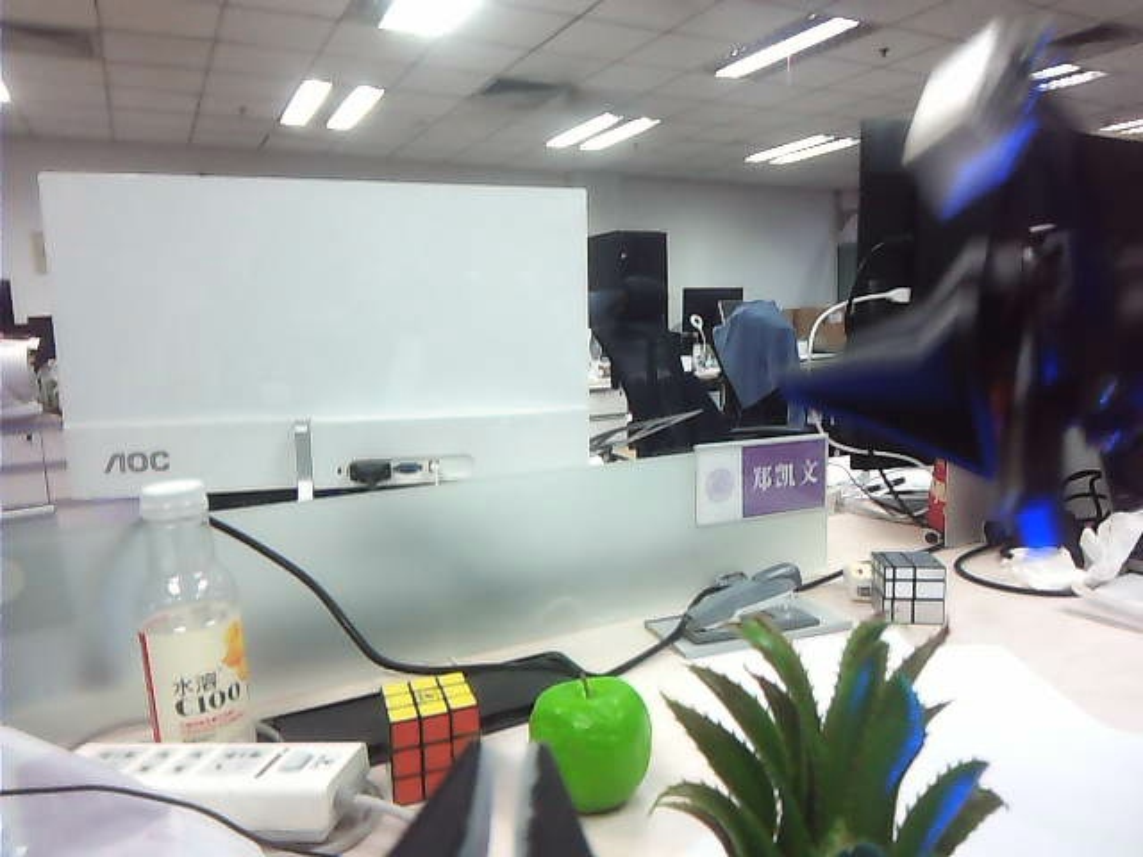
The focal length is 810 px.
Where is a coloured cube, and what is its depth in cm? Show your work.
Location: (434, 715)
Opposite edges: (391, 742), (478, 733)
Span in pixels = √((478 − 391)² + (742 − 733)²) = 87 px
Physical span ≈ 5.5 cm
Depth = focal length × physical span ÷ span in pixels = 810 × 5.5 ÷ 87 = 51.2 cm
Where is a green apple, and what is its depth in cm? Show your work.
Location: (593, 722)
Opposite edges: (563, 682), (633, 790)
Span in pixels = √((633 − 563)² + (790 − 682)²) = 129 px
Physical span ≈ 7.7 cm
Depth = focal length × physical span ÷ span in pixels = 810 × 7.7 ÷ 129 = 48.3 cm
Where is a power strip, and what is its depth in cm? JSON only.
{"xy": [288, 793], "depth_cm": 46.3}
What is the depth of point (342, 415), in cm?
85.2
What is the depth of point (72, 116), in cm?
539.1
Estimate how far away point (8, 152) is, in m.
5.583
